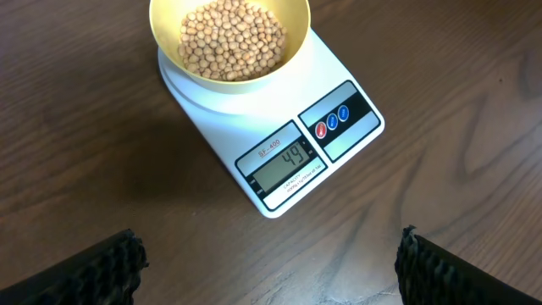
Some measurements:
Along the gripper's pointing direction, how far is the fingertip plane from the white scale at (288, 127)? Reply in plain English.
The approach depth from the fingertips to the white scale at (288, 127) is about 16.5 centimetres.

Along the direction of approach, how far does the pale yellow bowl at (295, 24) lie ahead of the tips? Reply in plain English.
The forward distance from the fingertips along the gripper's axis to the pale yellow bowl at (295, 24) is 17.7 centimetres.

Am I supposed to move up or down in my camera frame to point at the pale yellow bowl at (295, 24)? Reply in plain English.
Aiming the end effector at the pale yellow bowl at (295, 24) requires, in the camera image, a move up.

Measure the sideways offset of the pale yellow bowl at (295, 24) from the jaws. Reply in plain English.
The left/right displacement of the pale yellow bowl at (295, 24) relative to the tool tip is 1.8 centimetres right.

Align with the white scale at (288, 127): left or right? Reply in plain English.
To grasp the white scale at (288, 127), the jaws have to slide right.

